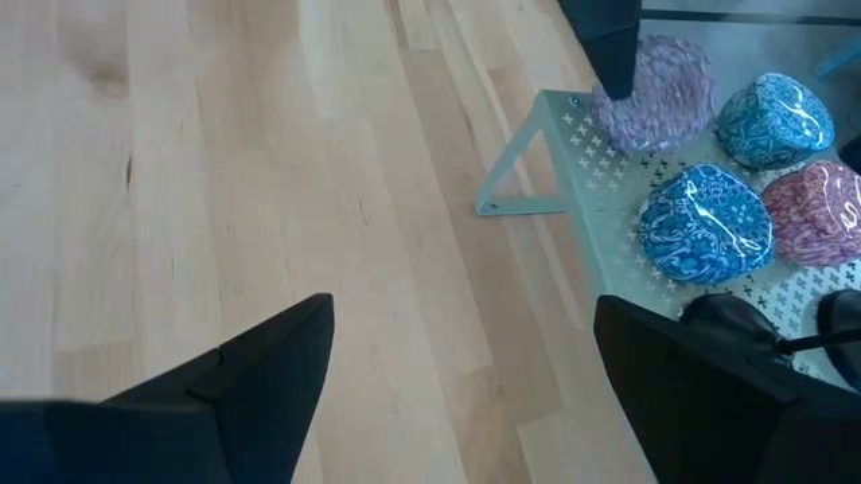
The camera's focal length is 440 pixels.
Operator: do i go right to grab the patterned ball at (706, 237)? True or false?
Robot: true
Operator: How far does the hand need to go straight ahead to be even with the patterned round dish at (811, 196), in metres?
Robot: about 0.153 m
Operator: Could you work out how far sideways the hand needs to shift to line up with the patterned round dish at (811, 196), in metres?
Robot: 0.216 m right
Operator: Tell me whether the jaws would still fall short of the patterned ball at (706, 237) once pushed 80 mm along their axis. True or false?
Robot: true
